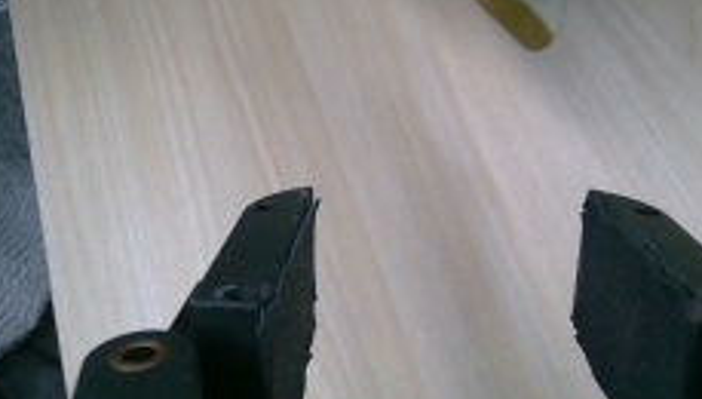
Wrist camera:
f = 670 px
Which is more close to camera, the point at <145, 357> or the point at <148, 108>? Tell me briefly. The point at <145, 357> is closer.
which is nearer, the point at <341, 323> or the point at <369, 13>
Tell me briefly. The point at <341, 323> is closer to the camera.
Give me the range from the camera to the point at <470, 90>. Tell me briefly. Around 0.236 m.
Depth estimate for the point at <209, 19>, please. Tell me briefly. That's 0.264 m.
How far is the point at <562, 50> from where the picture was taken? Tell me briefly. About 0.237 m from the camera.
